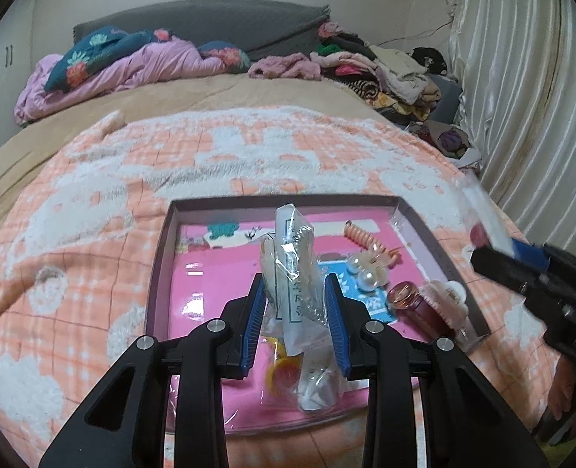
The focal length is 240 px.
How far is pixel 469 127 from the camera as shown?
1.271 meters

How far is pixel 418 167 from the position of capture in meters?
0.485

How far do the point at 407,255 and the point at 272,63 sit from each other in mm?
1317

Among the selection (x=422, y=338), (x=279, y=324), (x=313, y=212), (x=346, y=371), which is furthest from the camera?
(x=313, y=212)

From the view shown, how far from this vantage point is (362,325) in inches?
3.14

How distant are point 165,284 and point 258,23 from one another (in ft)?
6.352

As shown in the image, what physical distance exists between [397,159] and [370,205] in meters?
0.274

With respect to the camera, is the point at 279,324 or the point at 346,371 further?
the point at 279,324

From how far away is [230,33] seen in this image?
4.118 feet

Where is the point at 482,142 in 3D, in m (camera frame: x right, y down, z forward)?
(1.393, -0.638, 1.190)

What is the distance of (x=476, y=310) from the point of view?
0.186 meters

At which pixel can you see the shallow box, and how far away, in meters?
[429, 250], 0.261 meters

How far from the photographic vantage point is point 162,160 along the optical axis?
0.360 m

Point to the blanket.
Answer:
(82, 249)

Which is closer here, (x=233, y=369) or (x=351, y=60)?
(x=233, y=369)

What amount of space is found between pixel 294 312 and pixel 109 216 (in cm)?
28.6

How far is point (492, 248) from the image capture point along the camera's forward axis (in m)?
0.100

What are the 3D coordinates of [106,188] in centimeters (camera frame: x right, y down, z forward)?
(-28.4, -6.6, 28.7)

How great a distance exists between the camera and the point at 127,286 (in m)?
0.193

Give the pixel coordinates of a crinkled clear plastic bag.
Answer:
[298,272]
